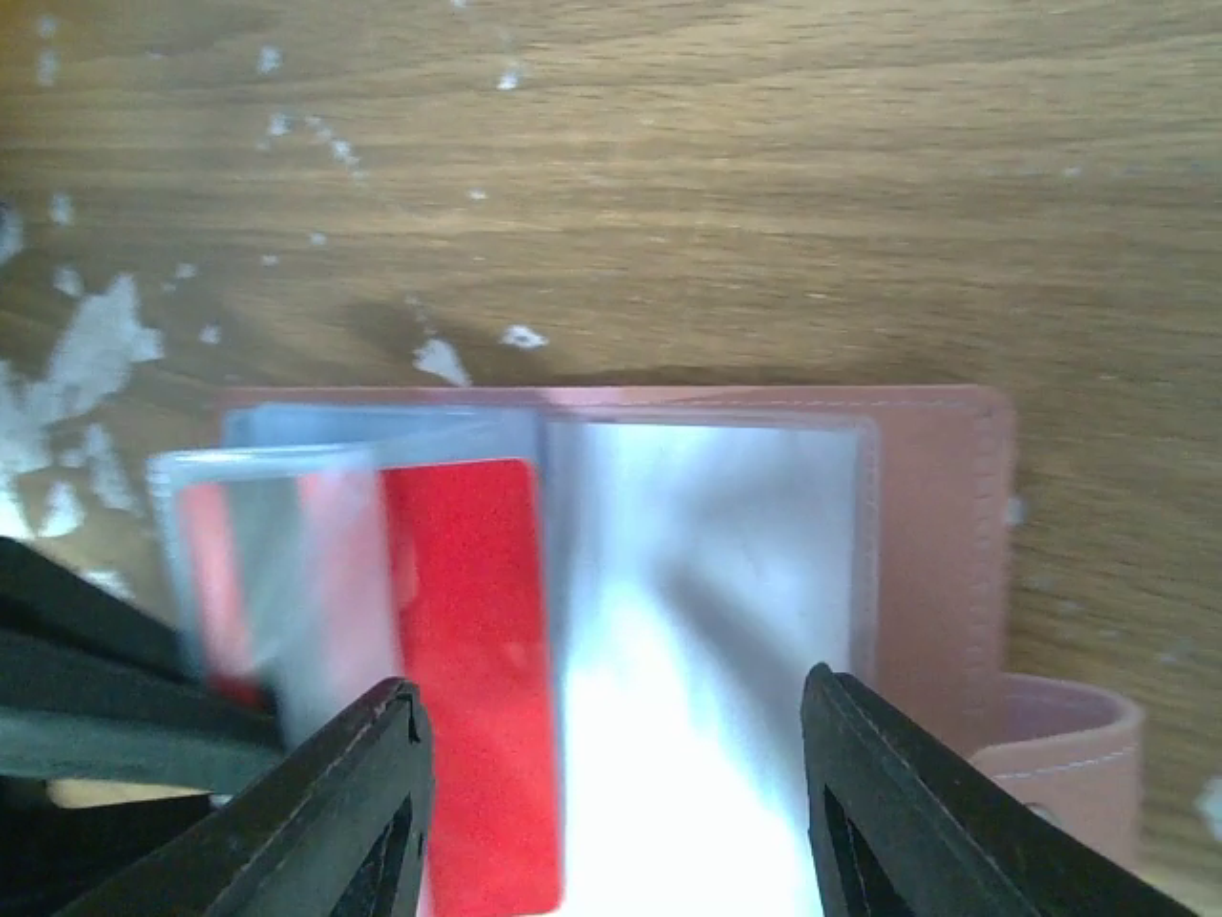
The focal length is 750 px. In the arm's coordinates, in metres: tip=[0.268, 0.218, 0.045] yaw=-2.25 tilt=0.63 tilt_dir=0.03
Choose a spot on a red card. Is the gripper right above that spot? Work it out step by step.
Red card: at (464, 520)
Going straight down, the gripper lands at: (698, 660)
Error right in the picture ≈ -0.033 m
Error up in the picture ≈ 0.023 m
Picture right, in the arm's axes = (cos(yaw), sin(yaw)) = (cos(-2.25), sin(-2.25)) = (-0.628, -0.778)
Picture up, in the arm's axes = (-sin(yaw), cos(yaw)) = (0.778, -0.628)
Move = error right · picture right + error up · picture up = -0.033 · (-0.628, -0.778) + 0.023 · (0.778, -0.628) = (0.039, 0.011) m
Goal = tip + move = (0.268, 0.218) + (0.039, 0.011) = (0.307, 0.229) m
Distance to move = √(0.039² + 0.011²) = 0.041 m
Lined up (within 0.02 m)? 0.041 ≥ 0.02, so no
